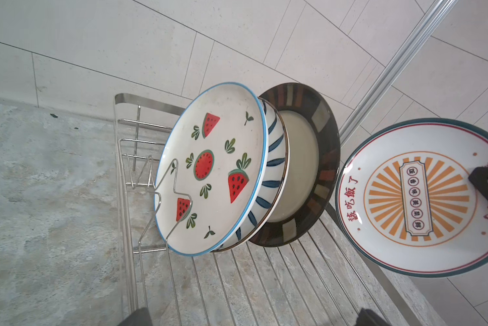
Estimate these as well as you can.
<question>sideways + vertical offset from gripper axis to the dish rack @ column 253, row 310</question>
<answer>right: 0.4cm and down: 18.2cm</answer>
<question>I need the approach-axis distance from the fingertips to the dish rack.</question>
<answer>14.3cm</answer>
